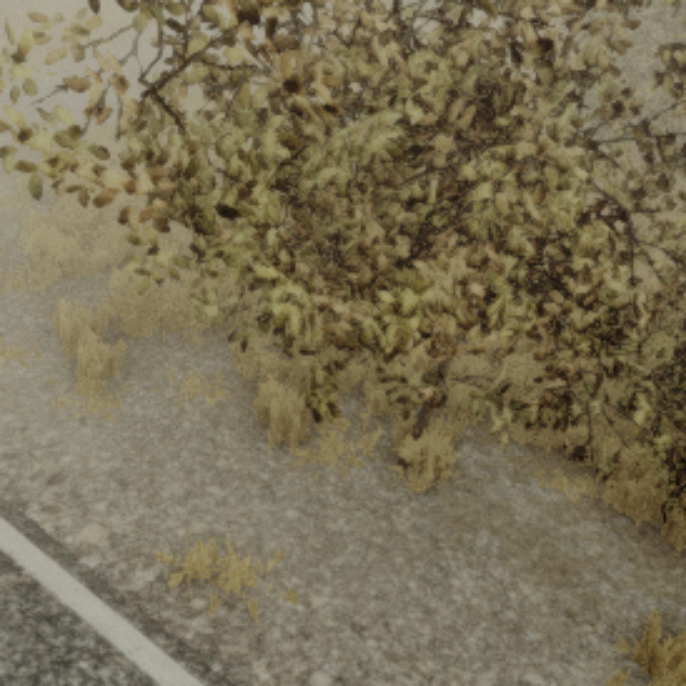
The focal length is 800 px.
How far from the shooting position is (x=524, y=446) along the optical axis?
675 centimetres

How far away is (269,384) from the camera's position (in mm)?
6394

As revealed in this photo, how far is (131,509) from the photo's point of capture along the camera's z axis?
212 inches

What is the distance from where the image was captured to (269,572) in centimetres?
505

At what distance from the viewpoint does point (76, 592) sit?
4.51 meters

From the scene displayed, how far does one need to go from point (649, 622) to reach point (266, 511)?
2.56 metres

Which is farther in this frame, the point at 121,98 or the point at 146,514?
the point at 146,514

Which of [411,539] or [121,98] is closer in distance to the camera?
[121,98]

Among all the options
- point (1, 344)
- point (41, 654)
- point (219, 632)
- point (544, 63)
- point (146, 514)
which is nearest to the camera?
point (544, 63)

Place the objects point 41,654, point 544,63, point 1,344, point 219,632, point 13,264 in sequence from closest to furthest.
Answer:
point 544,63 < point 41,654 < point 219,632 < point 1,344 < point 13,264

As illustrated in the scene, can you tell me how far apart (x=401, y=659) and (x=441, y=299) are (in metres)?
2.19

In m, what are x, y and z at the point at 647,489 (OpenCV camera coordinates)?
(2.28, 1.13, 6.04)

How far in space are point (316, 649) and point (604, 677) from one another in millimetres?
1732

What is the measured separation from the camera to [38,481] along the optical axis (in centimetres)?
548

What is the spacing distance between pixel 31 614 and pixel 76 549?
66 centimetres

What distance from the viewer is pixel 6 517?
196 inches

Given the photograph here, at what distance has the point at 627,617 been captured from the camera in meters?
5.13

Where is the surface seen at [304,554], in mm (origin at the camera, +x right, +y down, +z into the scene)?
(-266, 1432, 5232)

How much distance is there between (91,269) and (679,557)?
19.8ft

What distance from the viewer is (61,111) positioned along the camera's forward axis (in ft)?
10.7

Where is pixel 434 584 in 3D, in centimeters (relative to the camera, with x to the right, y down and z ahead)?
(59, 160, 515)

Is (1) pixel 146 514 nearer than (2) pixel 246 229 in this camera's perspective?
No

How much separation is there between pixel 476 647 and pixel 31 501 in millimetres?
3073
